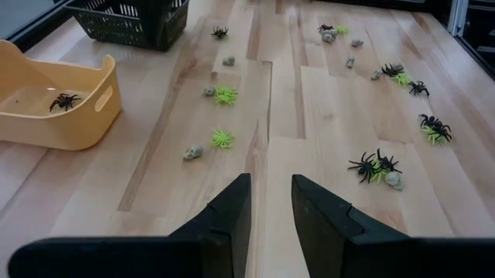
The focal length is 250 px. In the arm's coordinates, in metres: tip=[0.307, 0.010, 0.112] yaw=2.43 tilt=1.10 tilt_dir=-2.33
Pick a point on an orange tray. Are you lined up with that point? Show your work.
Orange tray: at (93, 116)
Where the gripper would land if lowered straight down: (251, 268)
Gap right in the picture: about -0.154 m
Gap up in the picture: about 0.121 m
Picture right, in the arm's axes = (cos(yaw), sin(yaw)) = (cos(2.43), sin(2.43)) = (-0.757, 0.653)
Picture up, in the arm's axes = (-sin(yaw), cos(yaw)) = (-0.653, -0.757)
Move = gap right * picture right + gap up * picture up = -0.154 * (-0.757, 0.653) + 0.121 * (-0.653, -0.757) = (0.038, -0.192) m
Target = tip + move = (0.307, 0.010) + (0.038, -0.192) = (0.345, -0.182) m
Distance to move = sqrt(0.038^2 + (-0.192)^2) = 0.196 m
Lined up (within 0.02 m)? 0.196 >= 0.02, so no
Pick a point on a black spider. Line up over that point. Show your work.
Black spider: at (65, 100)
Where the gripper would land if lowered straight down: (251, 268)
Gap right in the picture: about -0.220 m
Gap up in the picture: about 0.174 m
Picture right, in the arm's axes = (cos(yaw), sin(yaw)) = (cos(2.43), sin(2.43)) = (-0.757, 0.653)
Picture up, in the arm's axes = (-sin(yaw), cos(yaw)) = (-0.653, -0.757)
Move = gap right * picture right + gap up * picture up = -0.220 * (-0.757, 0.653) + 0.174 * (-0.653, -0.757) = (0.053, -0.275) m
Target = tip + move = (0.307, 0.010) + (0.053, -0.275) = (0.360, -0.265) m
Distance to move = sqrt(0.053^2 + (-0.275)^2) = 0.280 m
Lined up to begin with (within 0.02 m)? 0.280 >= 0.02, so no
